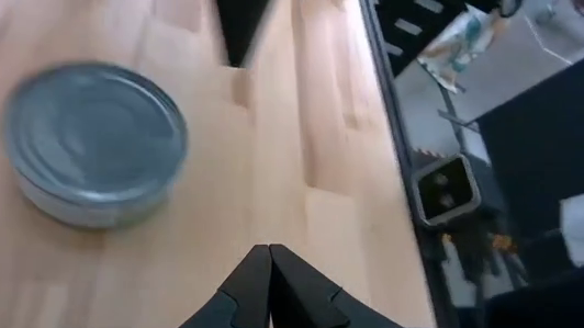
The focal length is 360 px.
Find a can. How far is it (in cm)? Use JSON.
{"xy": [94, 143], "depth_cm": 17.0}
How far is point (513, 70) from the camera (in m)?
2.741
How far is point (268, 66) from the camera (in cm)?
29.7
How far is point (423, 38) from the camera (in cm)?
60.2
